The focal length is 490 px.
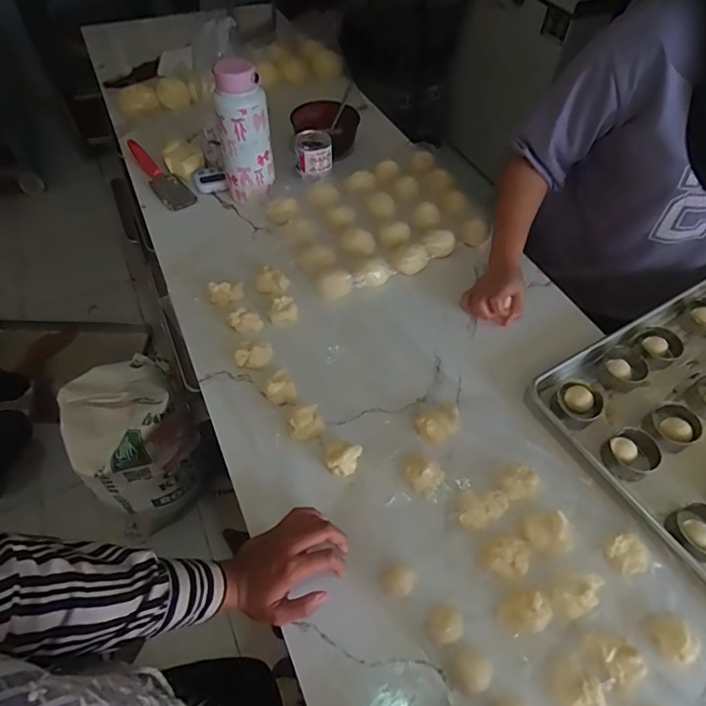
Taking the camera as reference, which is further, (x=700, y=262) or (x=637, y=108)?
(x=700, y=262)

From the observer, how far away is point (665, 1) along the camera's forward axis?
60.3 centimetres

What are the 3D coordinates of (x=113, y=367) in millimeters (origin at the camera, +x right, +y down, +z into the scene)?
(-573, 35, 1174)

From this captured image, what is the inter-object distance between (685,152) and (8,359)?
1.998 m

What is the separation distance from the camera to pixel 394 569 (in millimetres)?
530

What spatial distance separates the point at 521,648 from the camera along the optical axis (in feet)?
1.631

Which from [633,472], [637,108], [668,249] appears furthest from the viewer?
[668,249]

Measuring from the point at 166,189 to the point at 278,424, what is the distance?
584 millimetres

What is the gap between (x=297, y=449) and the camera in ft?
2.014

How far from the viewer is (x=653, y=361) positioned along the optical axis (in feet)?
2.387

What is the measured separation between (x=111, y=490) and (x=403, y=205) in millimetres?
877

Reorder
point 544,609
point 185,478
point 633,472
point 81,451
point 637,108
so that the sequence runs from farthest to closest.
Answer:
point 185,478
point 81,451
point 637,108
point 633,472
point 544,609

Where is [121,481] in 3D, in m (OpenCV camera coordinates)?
(-0.503, 0.279, 1.068)

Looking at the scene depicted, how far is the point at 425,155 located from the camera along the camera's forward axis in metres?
0.990

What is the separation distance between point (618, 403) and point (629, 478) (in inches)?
4.53

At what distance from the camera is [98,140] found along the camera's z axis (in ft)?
7.503

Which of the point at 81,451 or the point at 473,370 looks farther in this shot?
the point at 81,451

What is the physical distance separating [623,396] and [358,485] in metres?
0.403

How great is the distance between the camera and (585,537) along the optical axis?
55.7 cm

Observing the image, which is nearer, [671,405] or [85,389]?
[671,405]

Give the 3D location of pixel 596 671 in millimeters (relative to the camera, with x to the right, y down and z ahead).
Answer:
(233, 304, 470)

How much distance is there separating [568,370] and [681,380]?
0.164m

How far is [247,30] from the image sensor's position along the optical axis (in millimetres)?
1203
